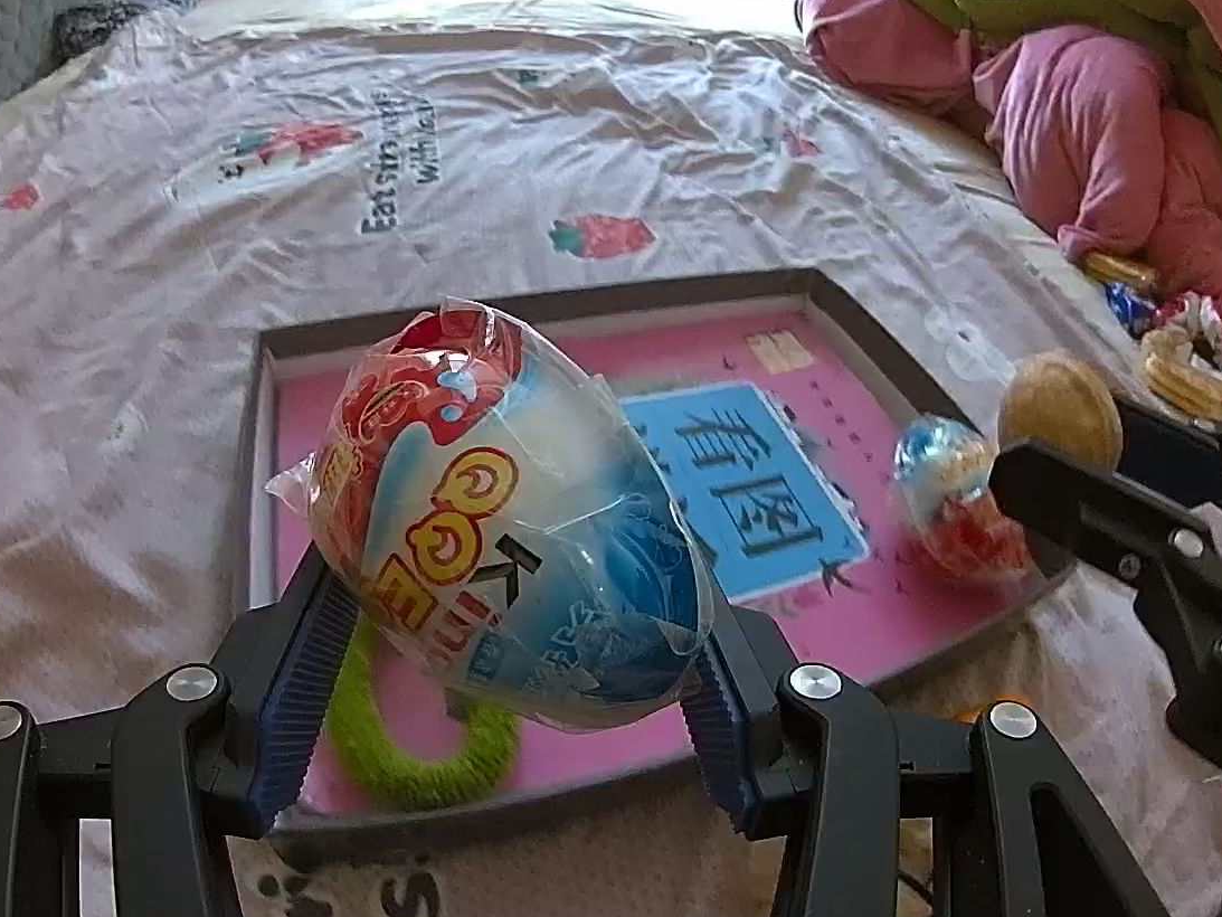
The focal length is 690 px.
Q1. how wide would u say the wrapped toy egg at pixel 512,532 is
A. 10 mm
B. 21 mm
C. 5 mm
D. 44 mm
A1. D. 44 mm

Q2. Along the viewing direction, how far away is the shallow grey tray at pixel 579,303?
A. 345 mm
B. 164 mm
A2. A. 345 mm

Q3. Which one is more in the foreground, the bed at pixel 76,298 or the wrapped toy egg at pixel 512,532?
A. the wrapped toy egg
B. the bed
A3. A. the wrapped toy egg

Q4. Tell me how far it is between the wrapped toy egg at pixel 512,532 and the bed at pixel 76,298.
A. 380 mm
B. 65 mm
C. 211 mm
D. 118 mm
A4. A. 380 mm

